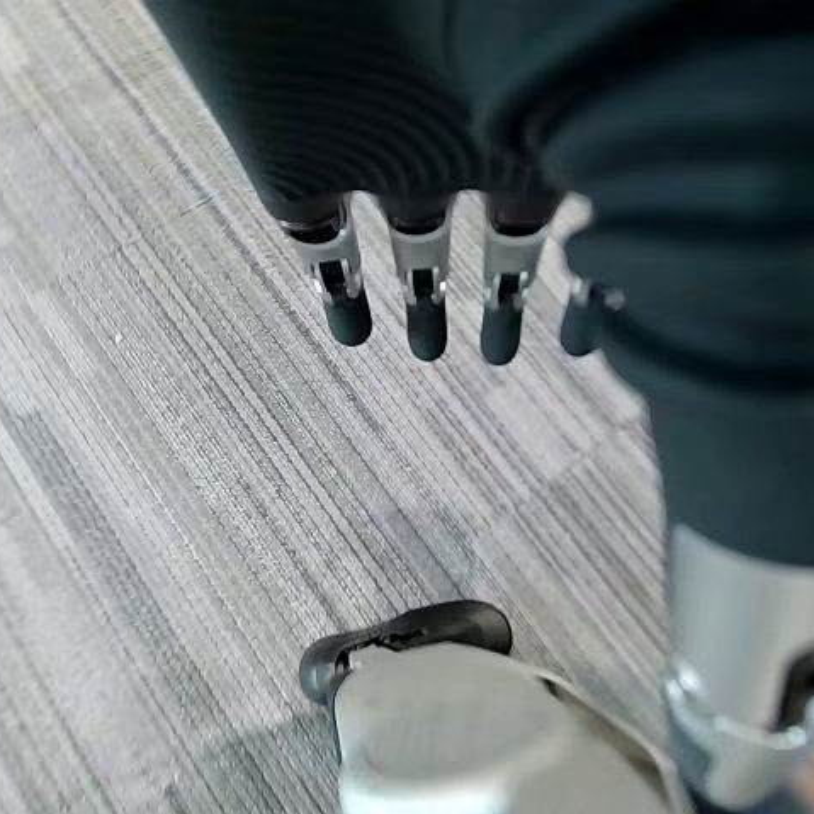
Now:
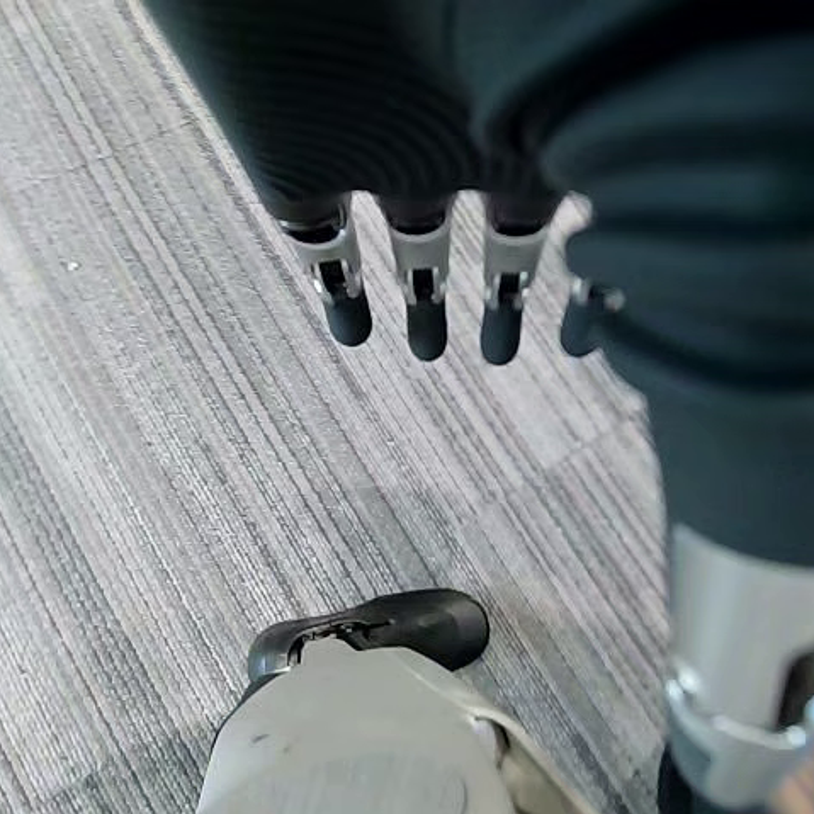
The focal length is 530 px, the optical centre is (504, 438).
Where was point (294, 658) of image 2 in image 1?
[341, 667]
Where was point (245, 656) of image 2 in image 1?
[296, 670]
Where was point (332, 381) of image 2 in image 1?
[351, 417]
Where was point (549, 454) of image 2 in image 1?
[552, 466]
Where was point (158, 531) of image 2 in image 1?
[212, 563]
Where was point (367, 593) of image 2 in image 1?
[399, 607]
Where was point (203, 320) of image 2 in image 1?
[234, 374]
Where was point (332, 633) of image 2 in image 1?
[372, 643]
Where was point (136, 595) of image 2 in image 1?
[197, 622]
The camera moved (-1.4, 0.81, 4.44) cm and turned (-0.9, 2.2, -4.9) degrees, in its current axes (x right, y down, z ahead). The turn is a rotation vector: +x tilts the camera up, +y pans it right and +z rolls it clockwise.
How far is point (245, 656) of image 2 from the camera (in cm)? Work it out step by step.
In image 1: (296, 670)
Lens distortion: small
With the camera's turn undone = (296, 670) rotated by (0.9, -2.2, 4.9) degrees = (255, 644)
Shift in y = 644 - 656 = -12 px
Pixels from centre = 644 - 438 = 206 px
Depth = (focal length * move down - pixels from centre * move ahead) / shift = (530 * 0.81 - 206 * 4.44) / (-12) = (429.3 - 914.64) / (-12) = -485.34 / (-12) = 40.4 cm
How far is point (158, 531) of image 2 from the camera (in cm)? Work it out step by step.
In image 1: (212, 563)
Lens distortion: small
With the camera's turn undone = (212, 563) rotated by (0.9, -2.2, 4.9) degrees = (176, 530)
Shift in x = 176 - 158 = 18 px
Pixels from centre = 176 - 504 = -328 px
Depth = (focal length * move right - pixels from centre * move ahead) / shift = (530 * (-1.4) - (-328) * 4.44) / 18 = (-742 - (-1456.32)) / 18 = 714.32 / 18 = 39.7 cm
